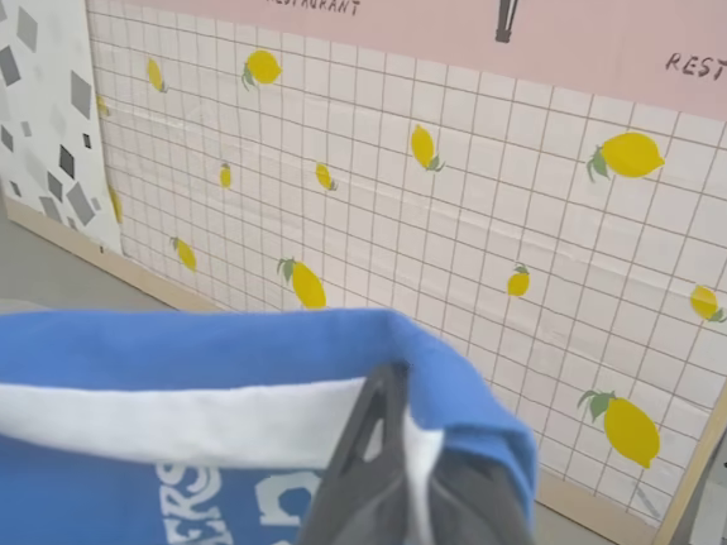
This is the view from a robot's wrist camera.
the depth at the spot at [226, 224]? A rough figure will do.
roughly 1.2 metres
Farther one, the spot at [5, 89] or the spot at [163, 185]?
the spot at [5, 89]
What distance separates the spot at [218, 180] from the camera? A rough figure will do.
roughly 1.2 metres
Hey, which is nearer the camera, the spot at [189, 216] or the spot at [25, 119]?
the spot at [189, 216]
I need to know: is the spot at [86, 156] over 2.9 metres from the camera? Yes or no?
no
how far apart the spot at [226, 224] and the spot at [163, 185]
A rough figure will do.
roughly 0.2 metres
